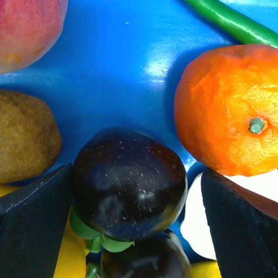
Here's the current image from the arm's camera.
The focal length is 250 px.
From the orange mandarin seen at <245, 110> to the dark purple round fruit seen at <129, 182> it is 61 mm.
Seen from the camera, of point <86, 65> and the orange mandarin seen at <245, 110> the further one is point <86, 65>.
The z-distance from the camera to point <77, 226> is 134 mm.
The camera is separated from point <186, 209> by 170 mm.
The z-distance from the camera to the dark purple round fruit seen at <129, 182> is 114 mm.
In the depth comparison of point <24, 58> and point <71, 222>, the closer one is point <24, 58>.
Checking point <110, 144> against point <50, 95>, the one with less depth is point <110, 144>.
